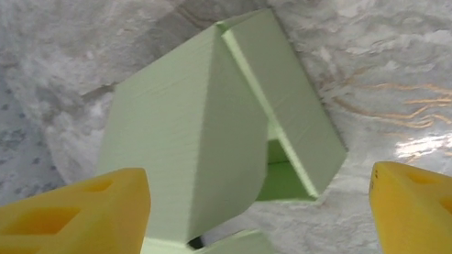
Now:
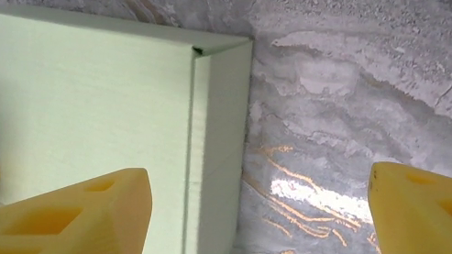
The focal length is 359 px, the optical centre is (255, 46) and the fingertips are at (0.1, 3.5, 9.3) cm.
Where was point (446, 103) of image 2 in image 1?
out of view
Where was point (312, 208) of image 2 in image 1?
[407, 106]
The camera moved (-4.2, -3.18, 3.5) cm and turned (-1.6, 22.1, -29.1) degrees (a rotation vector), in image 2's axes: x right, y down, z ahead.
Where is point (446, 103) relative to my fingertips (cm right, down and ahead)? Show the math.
In image 1: out of view, so can't triangulate
Depth by eye ≈ 13.2 cm
Right of the camera = (x - centre x) * depth / focal length = (446 - 255) * 13.2 / 359 = 7.0 cm
Down from the camera = (y - centre y) * depth / focal length = (103 - 46) * 13.2 / 359 = 2.1 cm
From the fingertips = (right, down, depth) - fingertips = (7.0, 2.1, 13.2) - (0.1, 3.5, 9.3) = (6.9, -1.4, 3.9) cm
Would closing now pinch that exact spot? no
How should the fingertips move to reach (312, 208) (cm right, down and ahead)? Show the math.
In image 1: (407, 106)
Lens distortion: small
With the camera's turn undone = (407, 106) rotated by (1.6, -22.1, 29.1) degrees = (224, 121)
Parallax in x = 224 - 312 = -88 px
Pixels from centre = 224 - 255 = -31 px
Depth = (focal length * move right - pixels from centre * move ahead) / parallax = (359 * (-4.2) - (-31) * 3.5) / (-88) = (-1507.8 - (-108.5)) / (-88) = -1399.3 / (-88) = 15.9 cm
Right of the camera = (x - centre x) * depth / focal length = (312 - 255) * 15.9 / 359 = 2.5 cm
Down from the camera = (y - centre y) * depth / focal length = (208 - 46) * 15.9 / 359 = 7.2 cm
From the fingertips = (right, down, depth) - fingertips = (2.5, 7.2, 15.9) - (0.1, 3.5, 9.3) = (2.4, 3.7, 6.6) cm
Would closing now pinch that exact spot? no
